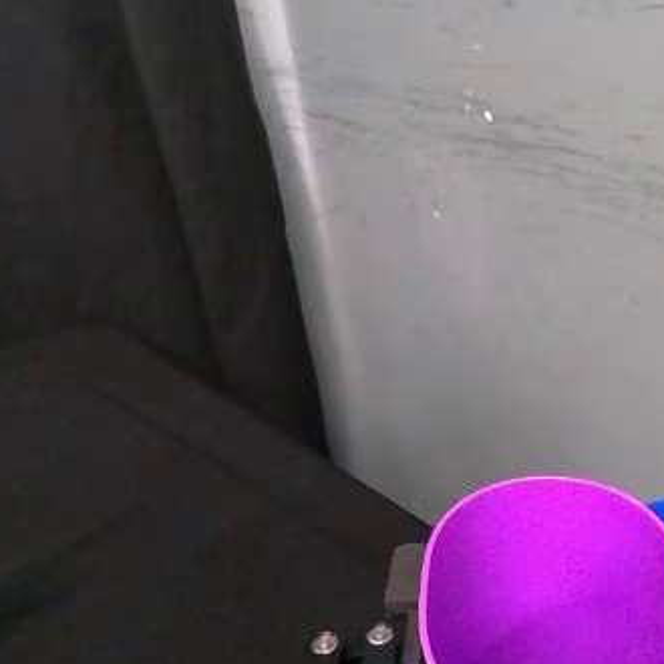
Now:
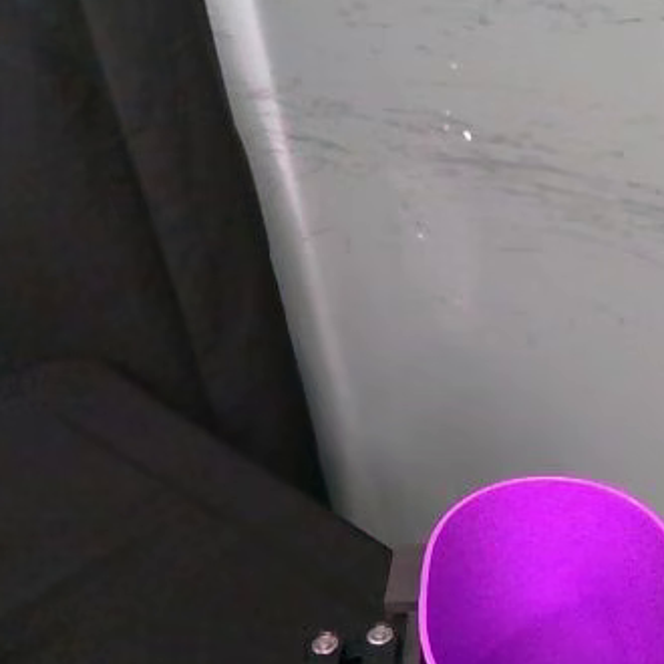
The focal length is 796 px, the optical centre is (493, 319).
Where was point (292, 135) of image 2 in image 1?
[312, 113]
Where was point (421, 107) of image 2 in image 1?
[442, 87]
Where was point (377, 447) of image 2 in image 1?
[383, 424]
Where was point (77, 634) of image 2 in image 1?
[103, 584]
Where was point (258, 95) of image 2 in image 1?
[279, 72]
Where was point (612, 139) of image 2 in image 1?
[632, 123]
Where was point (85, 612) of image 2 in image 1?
[110, 563]
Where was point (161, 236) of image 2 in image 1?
[181, 207]
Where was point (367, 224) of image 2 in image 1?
[383, 202]
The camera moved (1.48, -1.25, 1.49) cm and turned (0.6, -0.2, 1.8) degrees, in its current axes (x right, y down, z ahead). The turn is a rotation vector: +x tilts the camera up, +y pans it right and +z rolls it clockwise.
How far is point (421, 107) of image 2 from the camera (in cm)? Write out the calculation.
Match in image 1: (442, 87)
Lens distortion: small
Corrected for the turn = (442, 87) rotated by (-0.6, 0.2, -1.8) degrees = (438, 98)
Disparity in x = 438 - 421 = 17 px
Pixels from centre = 438 - 493 = -55 px
Depth = (focal length * move right - pixels from centre * move ahead) / disparity = (796 * 1.48 - (-55) * 1.49) / 17 = (1178.08 - (-81.95)) / 17 = 1260.03 / 17 = 74.1 cm
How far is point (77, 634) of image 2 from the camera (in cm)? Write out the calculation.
Match in image 1: (103, 584)
Lens distortion: small
Corrected for the turn = (103, 584) rotated by (-0.6, 0.2, -1.8) degrees = (114, 605)
Disparity in x = 114 - 77 = 37 px
Pixels from centre = 114 - 493 = -379 px
Depth = (focal length * move right - pixels from centre * move ahead) / disparity = (796 * 1.48 - (-379) * 1.49) / 37 = (1178.08 - (-564.71)) / 37 = 1742.79 / 37 = 47.1 cm
